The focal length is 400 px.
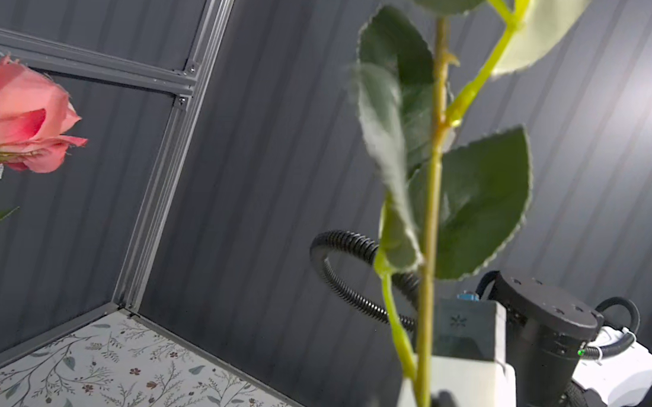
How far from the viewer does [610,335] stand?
1.213 ft

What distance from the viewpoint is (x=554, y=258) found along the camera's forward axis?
662mm

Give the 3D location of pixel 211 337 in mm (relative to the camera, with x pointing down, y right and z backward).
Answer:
(264, -228, -922)

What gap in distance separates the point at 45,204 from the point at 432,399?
0.75 metres

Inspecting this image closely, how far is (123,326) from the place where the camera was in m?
0.86

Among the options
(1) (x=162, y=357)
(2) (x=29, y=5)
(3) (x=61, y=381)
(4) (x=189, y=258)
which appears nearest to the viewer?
(2) (x=29, y=5)

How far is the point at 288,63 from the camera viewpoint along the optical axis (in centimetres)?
77.8

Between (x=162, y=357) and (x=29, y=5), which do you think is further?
(x=162, y=357)

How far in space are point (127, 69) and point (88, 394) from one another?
475mm

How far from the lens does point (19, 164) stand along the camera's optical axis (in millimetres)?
338

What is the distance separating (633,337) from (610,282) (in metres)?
0.33

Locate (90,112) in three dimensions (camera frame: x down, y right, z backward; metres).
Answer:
(-0.132, -0.347, -0.687)

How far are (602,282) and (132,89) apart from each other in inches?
34.29

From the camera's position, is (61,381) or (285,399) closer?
(61,381)

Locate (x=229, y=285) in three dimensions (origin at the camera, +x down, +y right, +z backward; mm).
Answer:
(158, -187, -891)

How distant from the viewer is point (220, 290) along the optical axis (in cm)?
89.9

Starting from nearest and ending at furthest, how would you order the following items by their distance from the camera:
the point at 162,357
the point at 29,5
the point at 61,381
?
the point at 29,5
the point at 61,381
the point at 162,357

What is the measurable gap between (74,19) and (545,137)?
2.364 ft

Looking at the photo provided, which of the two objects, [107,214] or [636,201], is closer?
[636,201]

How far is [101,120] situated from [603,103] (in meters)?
0.83

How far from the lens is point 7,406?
660 mm

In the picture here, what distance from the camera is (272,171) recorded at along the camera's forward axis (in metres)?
0.82

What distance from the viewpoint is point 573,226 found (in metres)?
0.64
